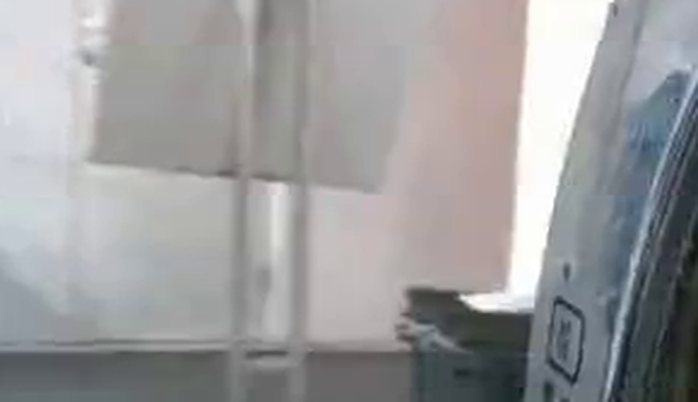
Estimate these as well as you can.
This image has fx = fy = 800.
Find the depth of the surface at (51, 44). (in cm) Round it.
282 cm.
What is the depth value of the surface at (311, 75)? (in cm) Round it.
123 cm.
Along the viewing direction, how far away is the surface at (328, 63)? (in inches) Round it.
49 in.
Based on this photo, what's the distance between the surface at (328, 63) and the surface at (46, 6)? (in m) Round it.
1.88 m.
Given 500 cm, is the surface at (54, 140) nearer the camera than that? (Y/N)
Y.
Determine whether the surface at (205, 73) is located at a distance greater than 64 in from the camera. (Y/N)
N.
